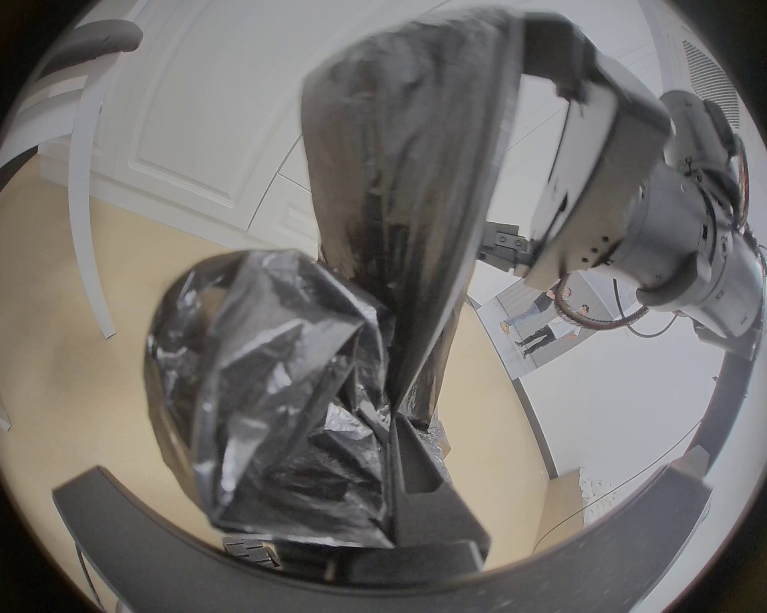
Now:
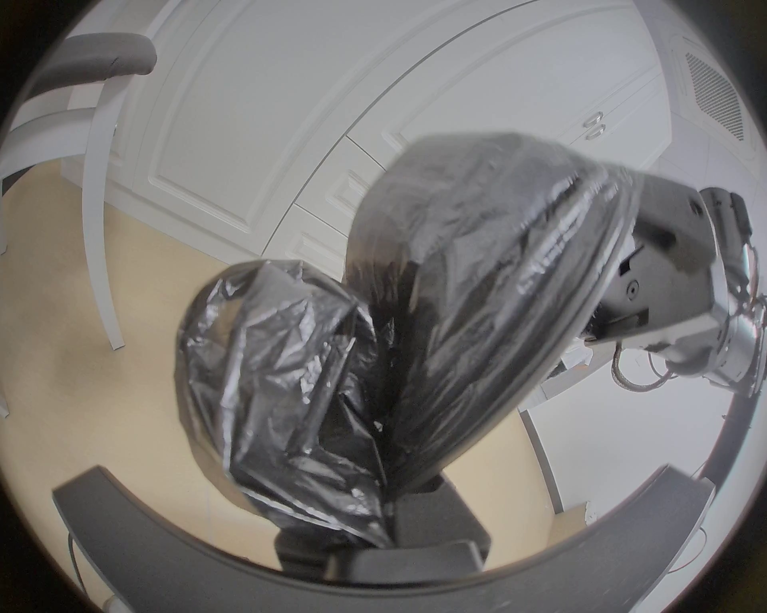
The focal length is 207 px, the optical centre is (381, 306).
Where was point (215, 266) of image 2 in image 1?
[201, 247]
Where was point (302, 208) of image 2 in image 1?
[286, 178]
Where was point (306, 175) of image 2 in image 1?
[289, 144]
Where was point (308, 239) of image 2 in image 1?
[294, 210]
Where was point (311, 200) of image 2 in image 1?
[296, 169]
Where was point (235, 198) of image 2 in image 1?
[217, 173]
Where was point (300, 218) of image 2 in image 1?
[285, 189]
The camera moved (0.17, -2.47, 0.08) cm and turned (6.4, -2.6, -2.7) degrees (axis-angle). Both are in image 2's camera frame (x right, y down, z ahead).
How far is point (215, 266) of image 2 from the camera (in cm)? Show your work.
Same point in image 1: (201, 247)
Lens distortion: too large to triangulate
Depth ≈ 46.0 cm
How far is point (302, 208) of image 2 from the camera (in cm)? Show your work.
Same point in image 1: (286, 178)
Lens distortion: too large to triangulate
Depth ≈ 43.4 cm
